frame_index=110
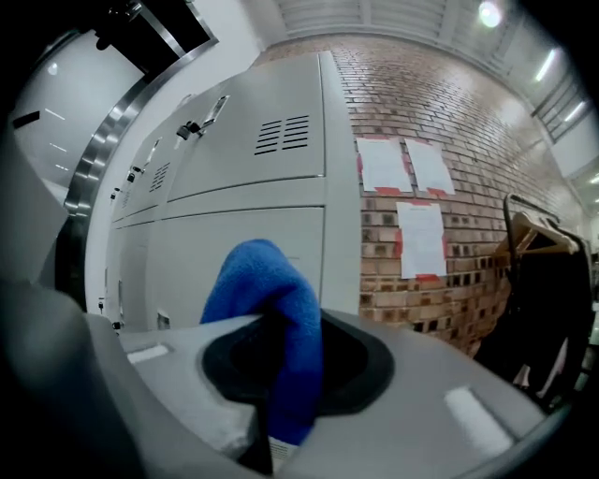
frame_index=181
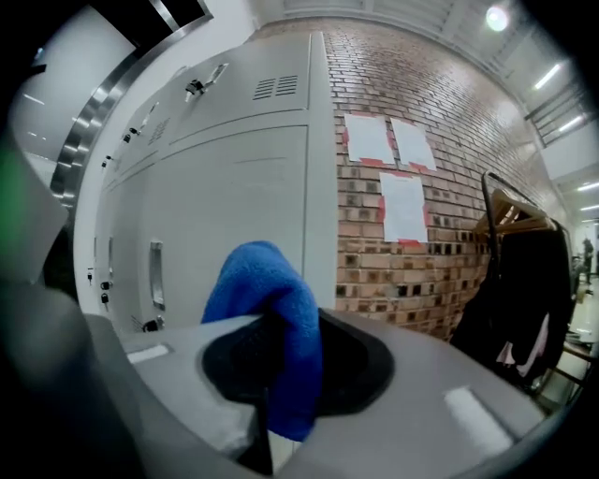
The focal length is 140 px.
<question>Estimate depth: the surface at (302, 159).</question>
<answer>Roughly 137 millimeters.</answer>
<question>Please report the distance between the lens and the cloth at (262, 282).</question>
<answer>Roughly 80 millimeters.</answer>
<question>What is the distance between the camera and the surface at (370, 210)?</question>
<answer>Roughly 525 millimeters.</answer>
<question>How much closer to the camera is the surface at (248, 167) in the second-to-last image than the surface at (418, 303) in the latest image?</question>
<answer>320 millimeters.</answer>
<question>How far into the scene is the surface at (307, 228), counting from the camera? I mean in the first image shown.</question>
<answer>Roughly 121 millimeters.</answer>
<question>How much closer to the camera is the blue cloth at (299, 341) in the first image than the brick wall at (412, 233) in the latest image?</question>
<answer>419 millimeters.</answer>
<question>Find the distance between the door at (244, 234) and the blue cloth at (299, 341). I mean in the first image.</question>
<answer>Roughly 106 millimeters.</answer>
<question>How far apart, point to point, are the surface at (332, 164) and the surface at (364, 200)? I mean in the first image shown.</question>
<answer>Roughly 463 millimeters.</answer>
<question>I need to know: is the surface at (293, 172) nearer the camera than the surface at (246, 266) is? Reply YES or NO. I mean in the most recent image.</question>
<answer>NO.</answer>
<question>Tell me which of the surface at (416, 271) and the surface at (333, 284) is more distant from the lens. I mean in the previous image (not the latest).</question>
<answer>The surface at (416, 271).</answer>
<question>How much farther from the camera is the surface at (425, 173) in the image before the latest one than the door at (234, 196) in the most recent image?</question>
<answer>332 millimeters.</answer>
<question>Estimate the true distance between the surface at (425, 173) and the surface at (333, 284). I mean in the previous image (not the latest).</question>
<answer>Roughly 730 millimeters.</answer>
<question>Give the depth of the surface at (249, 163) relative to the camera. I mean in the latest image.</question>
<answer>Roughly 145 millimeters.</answer>
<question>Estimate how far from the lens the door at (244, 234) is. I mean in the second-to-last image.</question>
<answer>Roughly 135 millimeters.</answer>
